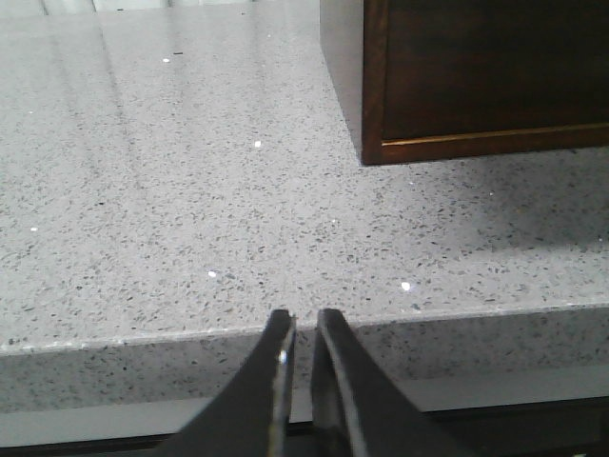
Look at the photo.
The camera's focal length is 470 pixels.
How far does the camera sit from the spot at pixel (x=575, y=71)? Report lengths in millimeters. 249 millimeters, roughly.
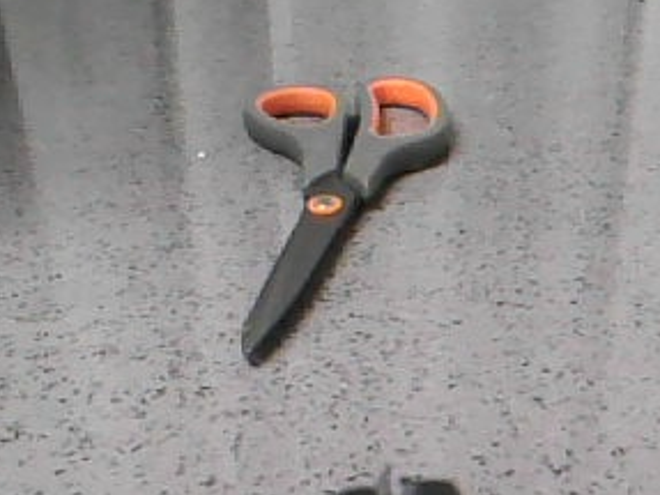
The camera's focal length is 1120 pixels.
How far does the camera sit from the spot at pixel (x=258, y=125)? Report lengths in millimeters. 415 millimeters, roughly.
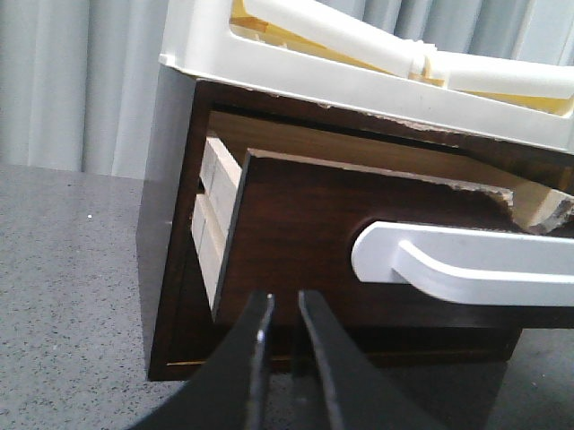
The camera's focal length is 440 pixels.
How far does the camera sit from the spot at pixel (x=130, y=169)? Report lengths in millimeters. 773 millimeters, roughly.
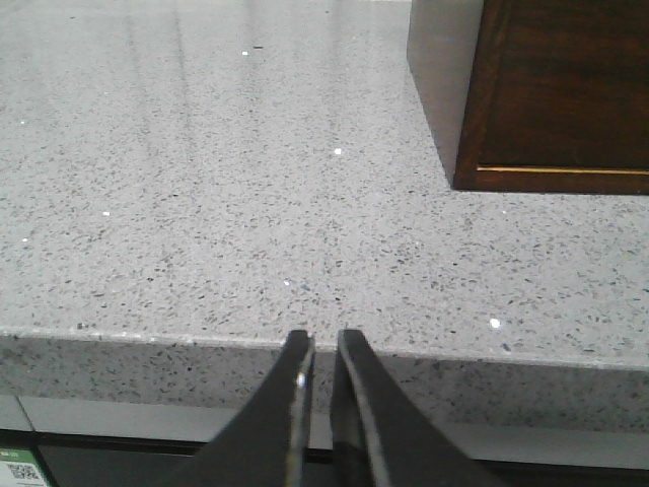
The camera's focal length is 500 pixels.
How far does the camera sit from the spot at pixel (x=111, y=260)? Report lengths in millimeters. 223 millimeters, roughly.
